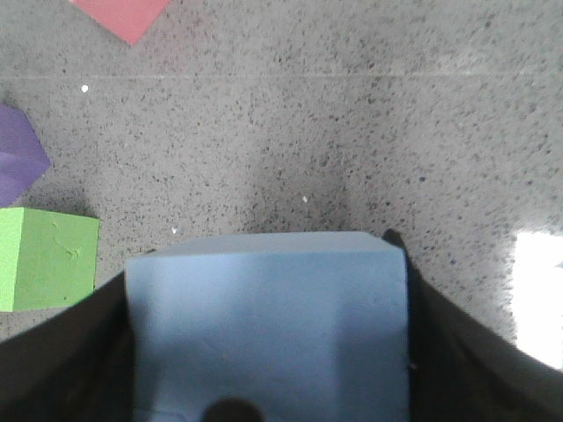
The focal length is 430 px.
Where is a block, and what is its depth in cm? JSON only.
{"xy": [47, 248], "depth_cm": 26.8}
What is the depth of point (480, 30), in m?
0.244
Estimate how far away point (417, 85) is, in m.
0.250
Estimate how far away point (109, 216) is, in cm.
30.8
